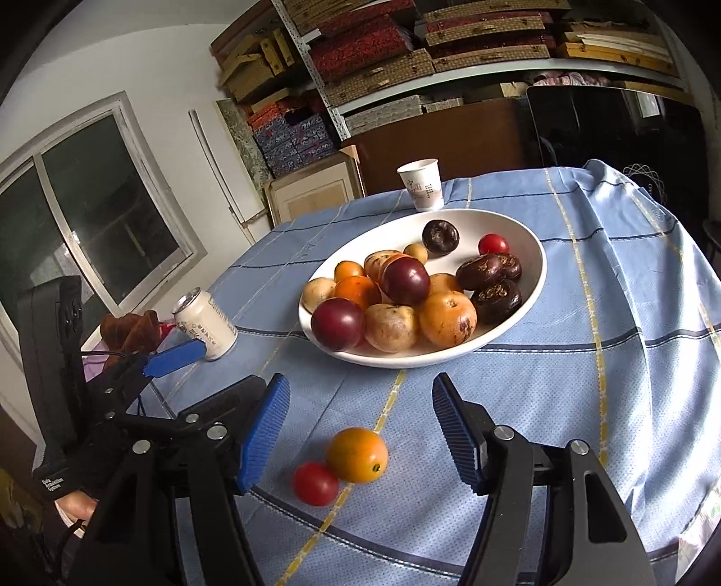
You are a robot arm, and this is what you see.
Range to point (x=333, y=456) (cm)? 15.0 cm
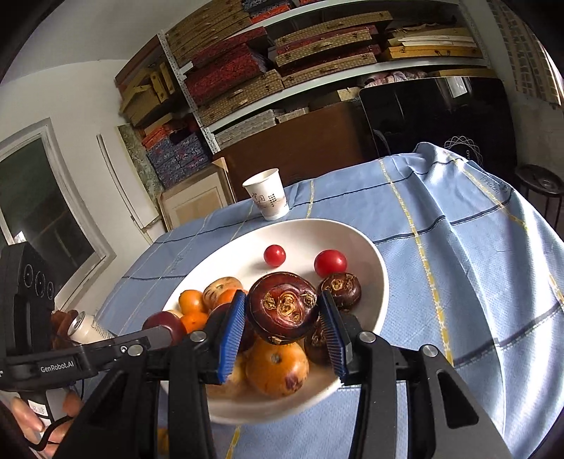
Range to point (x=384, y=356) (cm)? 6.5 cm
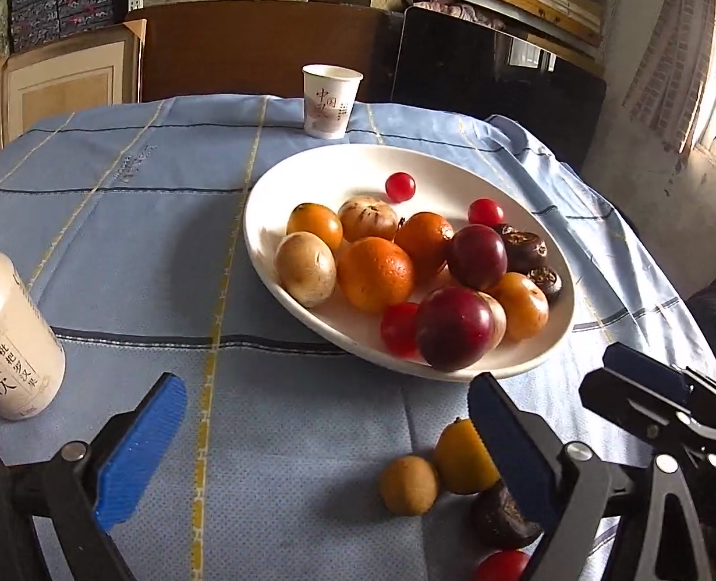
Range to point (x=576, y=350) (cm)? 24.5 cm
